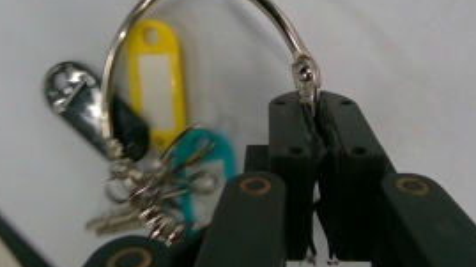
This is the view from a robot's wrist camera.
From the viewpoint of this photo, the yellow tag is 0.14 m away.
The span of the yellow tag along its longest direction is 0.05 m.
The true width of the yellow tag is 0.02 m.
